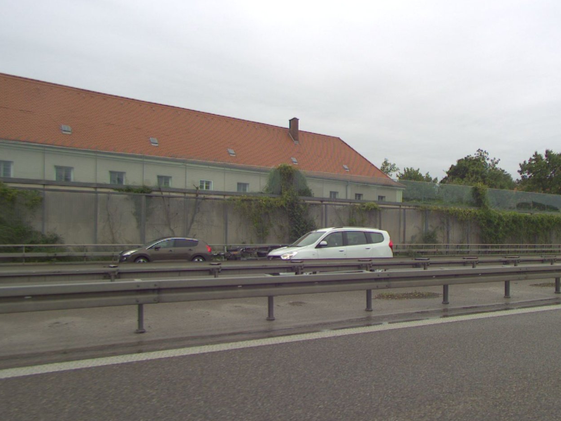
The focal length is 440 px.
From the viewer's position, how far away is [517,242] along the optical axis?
137ft

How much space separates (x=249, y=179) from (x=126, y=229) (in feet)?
42.0

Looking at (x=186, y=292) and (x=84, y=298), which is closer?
(x=84, y=298)

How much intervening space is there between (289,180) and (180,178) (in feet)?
27.7

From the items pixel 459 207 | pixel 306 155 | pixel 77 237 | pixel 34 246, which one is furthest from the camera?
pixel 306 155

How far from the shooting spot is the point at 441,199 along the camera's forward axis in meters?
38.0

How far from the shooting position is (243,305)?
8.13 metres

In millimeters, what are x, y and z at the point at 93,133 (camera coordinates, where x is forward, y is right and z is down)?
(31754, -12743, -5003)

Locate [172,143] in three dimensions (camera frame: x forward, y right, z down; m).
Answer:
(34.91, -8.20, -4.92)

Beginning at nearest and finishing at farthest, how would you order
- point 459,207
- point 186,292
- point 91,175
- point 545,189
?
point 186,292, point 91,175, point 459,207, point 545,189

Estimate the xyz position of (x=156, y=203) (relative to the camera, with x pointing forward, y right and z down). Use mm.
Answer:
(27268, -7410, -405)

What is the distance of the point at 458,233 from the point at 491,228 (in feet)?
13.1

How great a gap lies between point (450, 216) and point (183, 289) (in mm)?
36036

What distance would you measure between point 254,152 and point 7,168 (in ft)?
59.3

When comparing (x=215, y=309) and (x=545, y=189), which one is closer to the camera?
(x=215, y=309)

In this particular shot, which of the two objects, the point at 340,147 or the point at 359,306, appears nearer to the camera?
the point at 359,306

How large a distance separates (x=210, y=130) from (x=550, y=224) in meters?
35.3

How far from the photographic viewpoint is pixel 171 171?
33451mm

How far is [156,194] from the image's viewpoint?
2734cm

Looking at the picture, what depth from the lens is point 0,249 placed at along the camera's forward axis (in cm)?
2230

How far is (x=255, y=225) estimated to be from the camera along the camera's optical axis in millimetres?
29548

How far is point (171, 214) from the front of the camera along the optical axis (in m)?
27.6

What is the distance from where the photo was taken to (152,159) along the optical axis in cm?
3258
